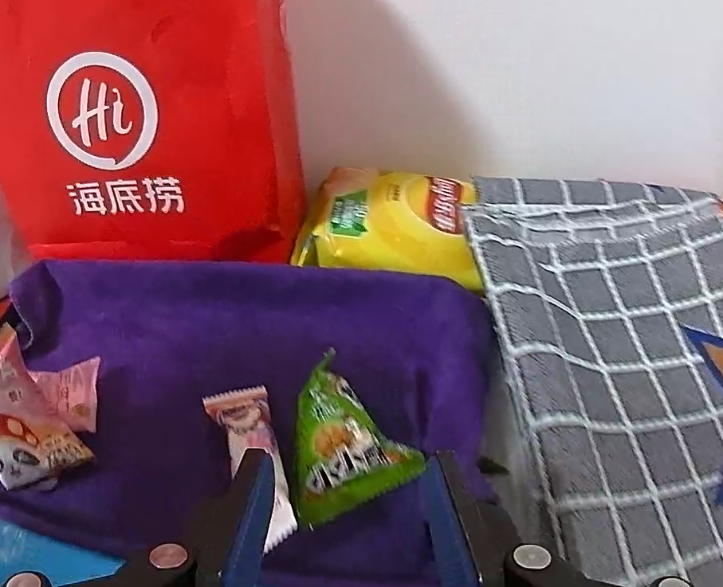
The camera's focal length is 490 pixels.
(1) Which is closer: the surface at x=563, y=445, the yellow chip bag at x=387, y=227?
Solution: the surface at x=563, y=445
(2) Which is closer: the purple towel at x=221, y=322, the grey checked cloth at x=643, y=354?
Solution: the grey checked cloth
(3) Which is closer: the surface at x=414, y=113, the surface at x=390, y=521?
Solution: the surface at x=390, y=521
(4) Which is closer: the surface at x=656, y=368, the surface at x=542, y=37?
Solution: the surface at x=656, y=368
(5) Less than 14 cm between the lens and the surface at x=7, y=25? Return a boolean.
Solution: false
(6) How far does the surface at x=231, y=398 lie from the point of view of this shot (centimeters)?
Solution: 28.0 cm
(7) Determine the distance from the grey checked cloth at x=643, y=354 to the purple towel at x=221, y=322. In centimeters, please.
Solution: 29.1 cm
